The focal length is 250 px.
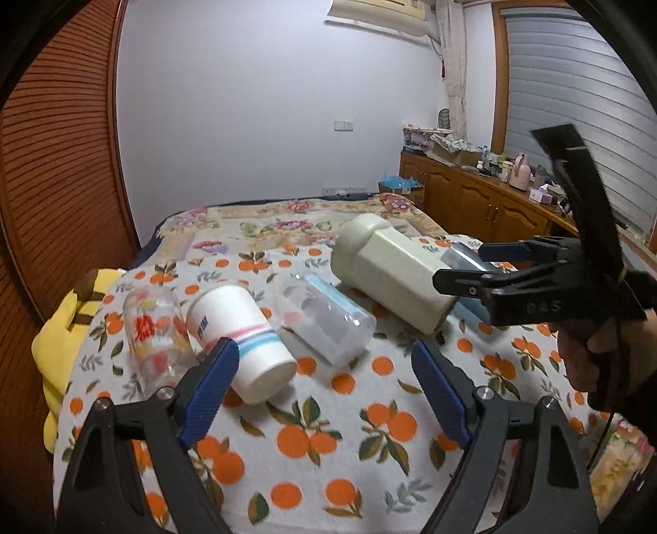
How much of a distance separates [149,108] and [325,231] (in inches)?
72.31

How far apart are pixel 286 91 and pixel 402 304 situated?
82.44 inches

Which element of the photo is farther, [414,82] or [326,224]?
[414,82]

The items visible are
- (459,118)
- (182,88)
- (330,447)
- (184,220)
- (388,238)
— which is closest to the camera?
(330,447)

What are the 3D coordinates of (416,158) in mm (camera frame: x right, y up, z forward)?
(818, 1038, 2021)

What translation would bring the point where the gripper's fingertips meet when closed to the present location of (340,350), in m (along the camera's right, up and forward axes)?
(0.012, -0.027, 0.067)

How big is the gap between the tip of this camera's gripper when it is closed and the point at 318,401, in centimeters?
9.1

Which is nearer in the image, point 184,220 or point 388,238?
point 388,238

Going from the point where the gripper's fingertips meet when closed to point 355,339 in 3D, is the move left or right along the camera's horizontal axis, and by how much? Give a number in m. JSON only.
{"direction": "right", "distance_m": 0.025}

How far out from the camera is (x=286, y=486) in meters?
0.126

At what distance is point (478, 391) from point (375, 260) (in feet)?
0.623

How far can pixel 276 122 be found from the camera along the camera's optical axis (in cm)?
178.0

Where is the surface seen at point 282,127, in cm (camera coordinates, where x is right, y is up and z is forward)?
(-35.7, 120.6, 182.3)

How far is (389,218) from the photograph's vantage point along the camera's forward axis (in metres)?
1.271

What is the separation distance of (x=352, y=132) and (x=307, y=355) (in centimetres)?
223.5

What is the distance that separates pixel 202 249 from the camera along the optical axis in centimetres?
88.1

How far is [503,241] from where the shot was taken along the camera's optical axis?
129.6cm

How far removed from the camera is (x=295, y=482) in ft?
0.424

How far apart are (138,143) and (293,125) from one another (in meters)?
1.357

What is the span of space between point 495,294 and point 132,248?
134.2cm

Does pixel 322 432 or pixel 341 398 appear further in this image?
pixel 341 398

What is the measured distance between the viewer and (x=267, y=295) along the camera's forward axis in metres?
0.297

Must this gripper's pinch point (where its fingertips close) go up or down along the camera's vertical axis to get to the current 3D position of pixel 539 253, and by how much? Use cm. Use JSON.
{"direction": "up", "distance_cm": 5.2}

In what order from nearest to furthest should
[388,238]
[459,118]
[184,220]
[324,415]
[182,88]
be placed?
[324,415] < [388,238] < [184,220] < [182,88] < [459,118]

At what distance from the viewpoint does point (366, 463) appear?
14.3cm

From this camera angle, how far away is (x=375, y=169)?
2275mm

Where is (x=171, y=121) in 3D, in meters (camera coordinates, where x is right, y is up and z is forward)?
(-1.247, 1.223, 1.477)
